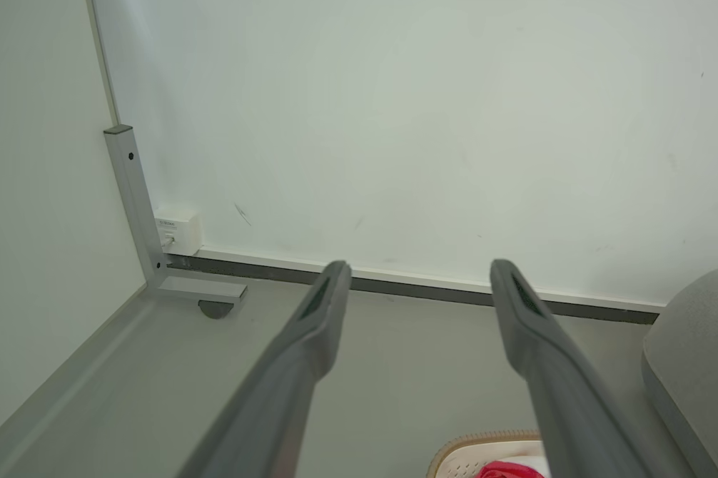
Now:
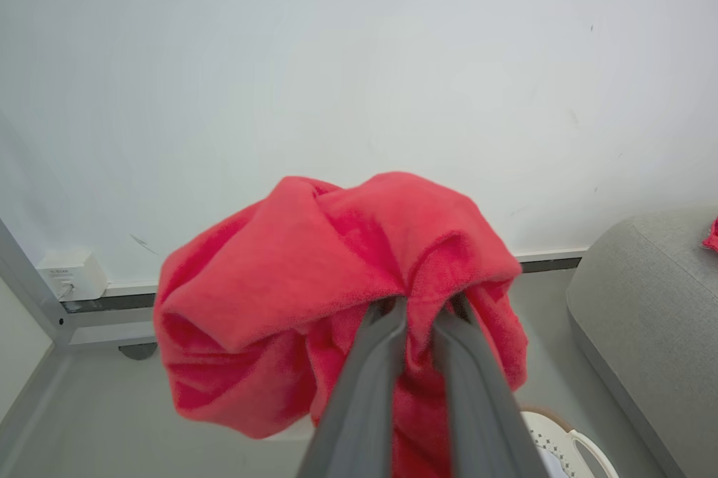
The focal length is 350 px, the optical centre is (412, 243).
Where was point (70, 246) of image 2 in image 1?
[180, 204]
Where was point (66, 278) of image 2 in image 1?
[170, 231]
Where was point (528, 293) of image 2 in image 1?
[599, 339]
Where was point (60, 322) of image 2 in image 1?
[157, 265]
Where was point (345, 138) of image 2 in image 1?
[443, 146]
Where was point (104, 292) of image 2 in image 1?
[196, 252]
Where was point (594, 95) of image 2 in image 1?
[697, 141]
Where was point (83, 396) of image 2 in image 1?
[158, 338]
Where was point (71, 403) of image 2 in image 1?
[145, 342]
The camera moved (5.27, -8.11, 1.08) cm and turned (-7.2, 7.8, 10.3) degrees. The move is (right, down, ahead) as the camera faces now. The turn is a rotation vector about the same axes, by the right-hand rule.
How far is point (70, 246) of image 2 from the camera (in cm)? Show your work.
Same point in image 1: (180, 204)
Lens distortion: too large to triangulate
Depth ≈ 67.2 cm
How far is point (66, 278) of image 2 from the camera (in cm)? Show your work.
Same point in image 1: (170, 231)
Lens distortion: too large to triangulate
Depth ≈ 65.7 cm
